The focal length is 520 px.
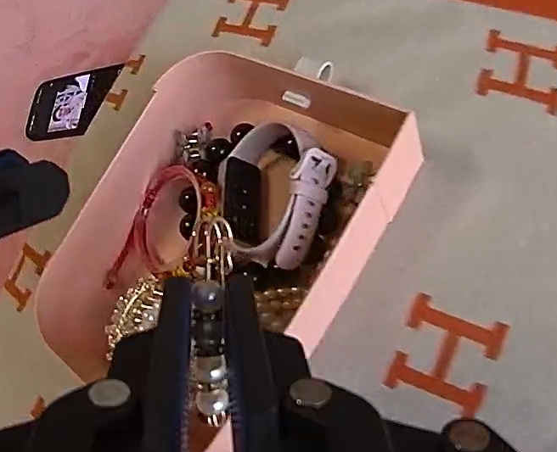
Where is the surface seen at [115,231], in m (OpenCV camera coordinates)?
(-0.090, 0.004, 0.279)

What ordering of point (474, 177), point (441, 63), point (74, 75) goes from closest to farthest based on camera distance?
point (474, 177) → point (441, 63) → point (74, 75)

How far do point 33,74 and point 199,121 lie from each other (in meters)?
0.425

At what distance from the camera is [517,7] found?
25.4 centimetres

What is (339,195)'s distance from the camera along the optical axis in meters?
0.250

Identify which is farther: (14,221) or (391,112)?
(391,112)

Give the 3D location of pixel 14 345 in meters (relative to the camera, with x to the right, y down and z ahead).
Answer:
(-0.167, 0.083, 0.300)

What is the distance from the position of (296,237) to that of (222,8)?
0.619 feet

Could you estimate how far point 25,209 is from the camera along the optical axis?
0.470ft

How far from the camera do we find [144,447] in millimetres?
69

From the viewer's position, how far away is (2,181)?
13.7 centimetres

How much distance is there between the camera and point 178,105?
27.5 centimetres

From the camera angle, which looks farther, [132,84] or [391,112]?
[132,84]

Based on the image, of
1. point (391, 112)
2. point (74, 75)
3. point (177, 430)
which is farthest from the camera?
point (74, 75)

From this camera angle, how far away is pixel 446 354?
0.220m

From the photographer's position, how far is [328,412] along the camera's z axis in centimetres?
7.3

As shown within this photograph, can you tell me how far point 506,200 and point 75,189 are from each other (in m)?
0.258

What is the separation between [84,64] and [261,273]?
0.437 m

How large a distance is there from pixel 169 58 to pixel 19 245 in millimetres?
310

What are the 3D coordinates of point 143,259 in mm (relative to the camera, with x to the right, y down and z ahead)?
(-74, 19, 279)

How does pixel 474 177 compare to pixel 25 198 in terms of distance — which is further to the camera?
pixel 474 177

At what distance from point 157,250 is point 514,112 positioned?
0.204m

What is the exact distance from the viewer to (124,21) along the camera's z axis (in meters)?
0.559
